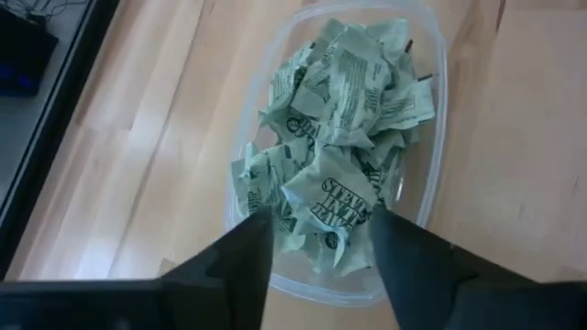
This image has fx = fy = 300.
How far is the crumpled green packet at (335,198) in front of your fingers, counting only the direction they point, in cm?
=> Around 1.7 centimetres to go.
